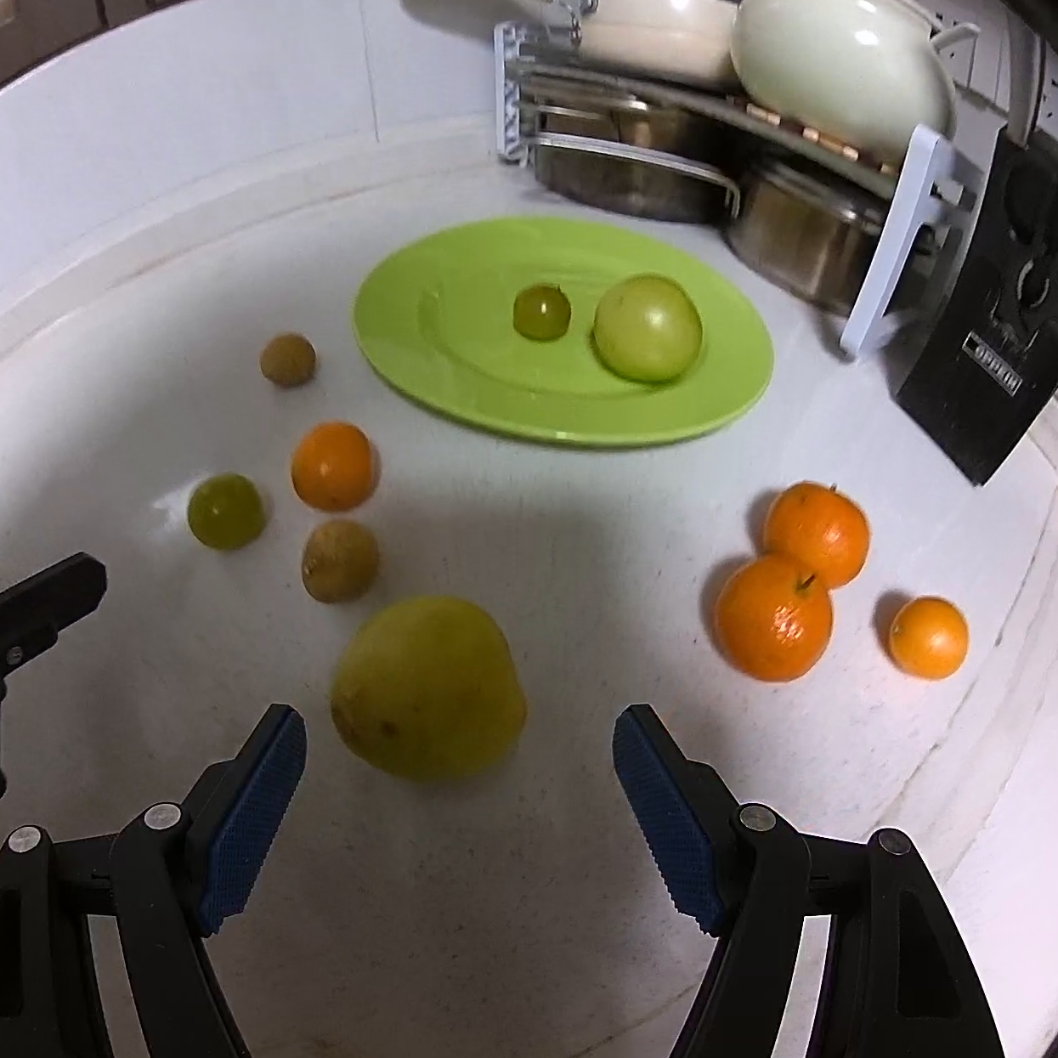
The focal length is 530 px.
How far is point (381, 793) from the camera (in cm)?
14.5
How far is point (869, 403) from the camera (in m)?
0.229
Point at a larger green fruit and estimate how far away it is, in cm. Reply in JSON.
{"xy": [647, 325], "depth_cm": 19.4}
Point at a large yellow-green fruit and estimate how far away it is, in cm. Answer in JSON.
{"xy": [426, 698], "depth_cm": 11.5}
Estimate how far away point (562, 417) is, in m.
0.197
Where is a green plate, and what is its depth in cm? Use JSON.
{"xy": [435, 310], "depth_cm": 25.7}
